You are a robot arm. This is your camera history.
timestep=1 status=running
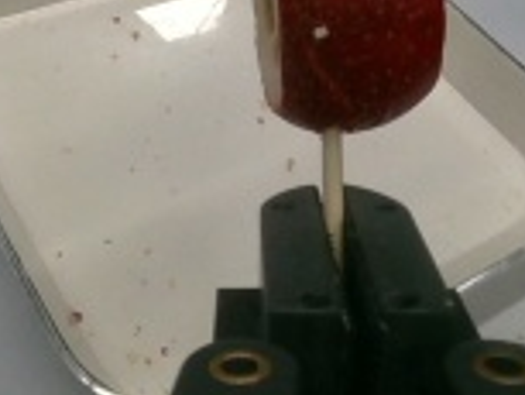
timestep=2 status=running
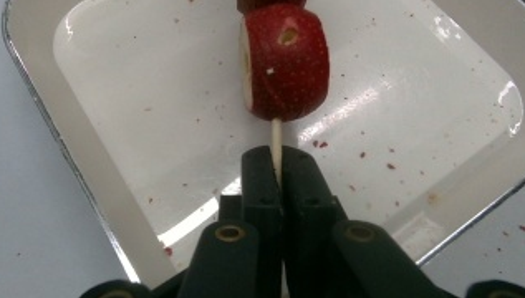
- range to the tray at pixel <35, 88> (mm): 103
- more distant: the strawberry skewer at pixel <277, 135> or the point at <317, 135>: point at <317, 135>
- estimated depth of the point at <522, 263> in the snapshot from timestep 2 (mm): 115
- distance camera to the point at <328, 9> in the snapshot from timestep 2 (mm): 141
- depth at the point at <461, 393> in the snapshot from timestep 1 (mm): 66
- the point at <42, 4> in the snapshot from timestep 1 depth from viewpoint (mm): 224
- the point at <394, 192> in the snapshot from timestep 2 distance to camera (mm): 117
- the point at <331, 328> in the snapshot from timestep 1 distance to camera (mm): 76
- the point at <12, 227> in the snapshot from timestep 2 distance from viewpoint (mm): 107
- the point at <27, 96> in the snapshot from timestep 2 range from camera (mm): 123
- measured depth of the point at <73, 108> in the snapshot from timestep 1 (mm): 201
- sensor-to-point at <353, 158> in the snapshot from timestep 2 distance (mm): 120
